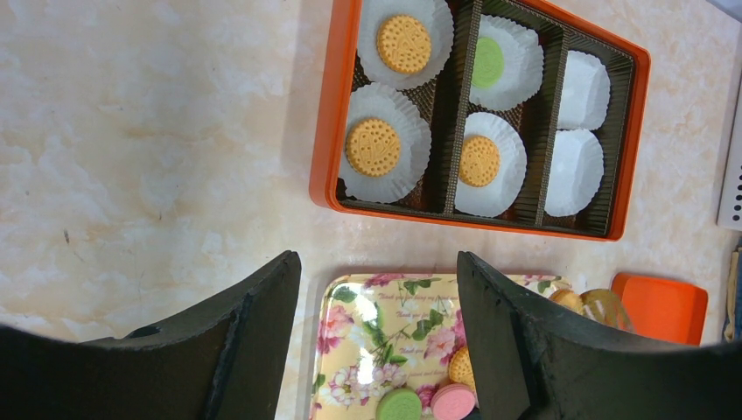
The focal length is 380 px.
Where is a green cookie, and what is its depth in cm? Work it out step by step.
Location: (487, 56)
Opposite edges: (486, 87), (492, 39)
Size in pixels = √((492 - 486)² + (87 - 39)²) = 48 px
Physical size ≈ 4.5 cm
Depth = focal length · physical size / size in pixels = 380 · 4.5 / 48 = 35.6 cm
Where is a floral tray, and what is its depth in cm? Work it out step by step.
Location: (390, 337)
Opposite edges: (388, 274), (388, 391)
Size in pixels = 391 - 274 = 117 px
Physical size ≈ 11.3 cm
Depth = focal length · physical size / size in pixels = 380 · 11.3 / 117 = 36.7 cm
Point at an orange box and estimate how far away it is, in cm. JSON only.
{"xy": [568, 32], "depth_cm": 35.1}
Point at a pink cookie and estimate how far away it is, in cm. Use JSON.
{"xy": [454, 400], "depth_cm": 36.9}
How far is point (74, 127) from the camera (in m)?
0.245
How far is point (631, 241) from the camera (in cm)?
49.0
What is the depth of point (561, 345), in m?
0.066
